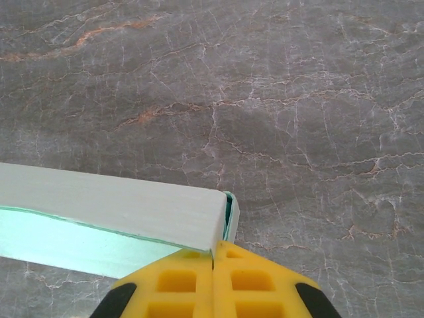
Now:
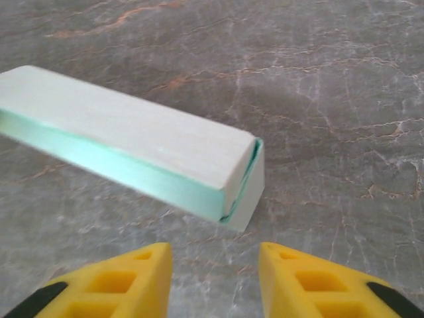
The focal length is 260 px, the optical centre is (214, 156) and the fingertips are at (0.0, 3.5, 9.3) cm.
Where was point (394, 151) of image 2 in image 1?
[372, 189]
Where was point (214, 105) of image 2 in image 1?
[189, 142]
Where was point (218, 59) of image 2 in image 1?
[191, 90]
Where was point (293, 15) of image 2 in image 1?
[269, 41]
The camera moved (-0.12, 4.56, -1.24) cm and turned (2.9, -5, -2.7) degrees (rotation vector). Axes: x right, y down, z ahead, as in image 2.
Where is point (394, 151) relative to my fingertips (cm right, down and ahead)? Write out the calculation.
In image 1: (372, 189)
Lens distortion: small
Corrected for the turn = (372, 189) rotated by (-2.9, 5, 2.7) degrees = (404, 213)
Shift in y = 213 − 151 = 62 px
Pixels from centre = 213 − 156 = 57 px
Depth = (focal length × move down − pixels from centre × move ahead) ÷ shift = (260 × 4.56 − 57 × (-1.24)) ÷ 62 = (1185.6 − (-70.68)) ÷ 62 = 1256.28 ÷ 62 = 20.3 cm
Right of the camera = (x − centre x) × depth ÷ focal length = (394 − 214) × 20.3 ÷ 260 = 14.1 cm
Down from the camera = (y − centre y) × depth ÷ focal length = (151 − 156) × 20.3 ÷ 260 = -0.4 cm
Offset = (right, down, depth) − fingertips = (14.1, -0.4, 20.3) − (0.0, 3.5, 9.3) = (14.1, -3.9, 11.0) cm
Between the fingers? no
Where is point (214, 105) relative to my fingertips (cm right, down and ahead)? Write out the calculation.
In image 1: (189, 142)
Lens distortion: small
Corrected for the turn = (189, 142) rotated by (-2.9, 5, 2.7) degrees = (212, 155)
Shift in y = 155 − 105 = 50 px
Pixels from centre = 155 − 156 = -1 px
Depth = (focal length × move down − pixels from centre × move ahead) ÷ shift = (260 × 4.56 − (-1) × (-1.24)) ÷ 50 = (1185.6 − 1.24) ÷ 50 = 1184.36 ÷ 50 = 23.7 cm
Right of the camera = (x − centre x) × depth ÷ focal length = (214 − 214) × 23.7 ÷ 260 = 0.0 cm
Down from the camera = (y − centre y) × depth ÷ focal length = (105 − 156) × 23.7 ÷ 260 = -4.6 cm
Offset = (right, down, depth) − fingertips = (0.0, -4.6, 23.7) − (0.0, 3.5, 9.3) = (0.0, -8.1, 14.4) cm
Between the fingers? no
